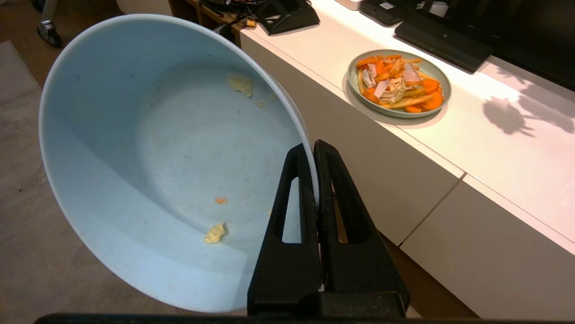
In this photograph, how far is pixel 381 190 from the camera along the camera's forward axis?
2.061 feet

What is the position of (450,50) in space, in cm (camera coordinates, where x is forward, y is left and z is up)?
(63.6, -36.4, 25.2)

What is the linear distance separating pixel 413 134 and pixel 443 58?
0.852 ft

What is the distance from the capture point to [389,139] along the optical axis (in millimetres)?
530

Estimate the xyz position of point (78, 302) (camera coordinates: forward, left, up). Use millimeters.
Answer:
(713, 508, -336)

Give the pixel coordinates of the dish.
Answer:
[170, 148]

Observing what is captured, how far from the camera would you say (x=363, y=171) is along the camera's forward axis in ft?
2.106

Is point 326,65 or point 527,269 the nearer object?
point 527,269

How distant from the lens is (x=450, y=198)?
1.631 feet

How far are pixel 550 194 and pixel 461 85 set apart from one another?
0.262 metres

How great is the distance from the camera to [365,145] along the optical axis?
58.5 cm

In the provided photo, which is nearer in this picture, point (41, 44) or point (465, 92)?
point (465, 92)

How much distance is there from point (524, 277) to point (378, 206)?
0.925 feet

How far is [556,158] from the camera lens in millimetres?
487

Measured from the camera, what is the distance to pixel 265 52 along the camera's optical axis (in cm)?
67.4

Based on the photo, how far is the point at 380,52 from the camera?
610mm

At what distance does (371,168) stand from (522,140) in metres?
0.268

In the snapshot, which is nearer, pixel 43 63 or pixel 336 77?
pixel 336 77
